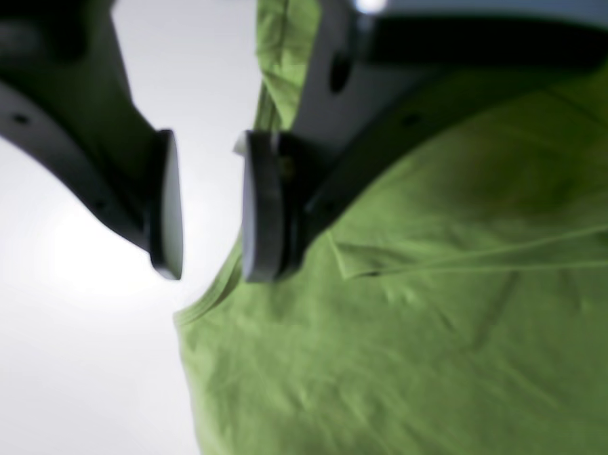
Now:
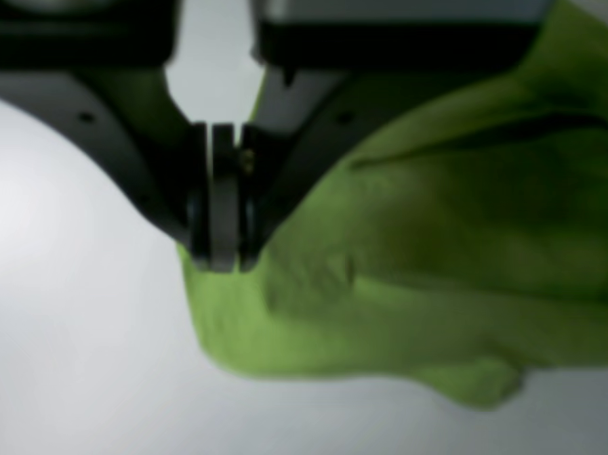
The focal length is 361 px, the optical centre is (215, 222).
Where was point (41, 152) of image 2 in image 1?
[118, 296]
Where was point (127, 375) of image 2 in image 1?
out of view
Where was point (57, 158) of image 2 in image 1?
[131, 302]
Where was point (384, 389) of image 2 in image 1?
out of view
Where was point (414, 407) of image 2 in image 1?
out of view
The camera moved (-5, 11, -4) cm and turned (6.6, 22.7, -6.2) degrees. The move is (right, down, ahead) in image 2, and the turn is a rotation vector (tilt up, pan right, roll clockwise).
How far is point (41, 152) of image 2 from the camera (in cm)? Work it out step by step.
Match in image 1: (118, 296)
Lens distortion: small
Corrected for the turn = (118, 296) rotated by (-6.6, -22.7, 6.2) degrees = (-85, 341)
Parallax in y = 341 - 152 = 189 px
Pixels from centre = 341 - 222 = 119 px
Depth = (focal length * move down - pixels from centre * move ahead) / parallax = (361 * 11 - 119 * (-4)) / 189 = (3971 - (-476)) / 189 = 4447 / 189 = 23.5 cm
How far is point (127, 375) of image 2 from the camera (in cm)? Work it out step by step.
Match in image 1: out of view, so can't triangulate
Depth ~ 22.6 cm
